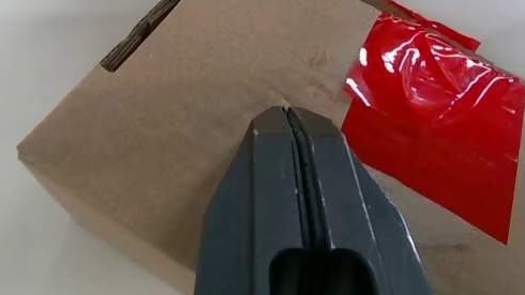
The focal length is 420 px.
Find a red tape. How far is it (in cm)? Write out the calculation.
Location: (433, 120)
Edge pixels: (352, 67), (517, 162)
Size in pixels = √((517 - 352)² + (162 - 67)²) = 190 px
True size ≈ 4.8 cm
Depth = focal length · true size / size in pixels = 420 · 4.8 / 190 = 10.6 cm
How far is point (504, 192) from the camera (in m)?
0.10
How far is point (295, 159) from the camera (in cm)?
6.9
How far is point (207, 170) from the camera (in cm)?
9.2
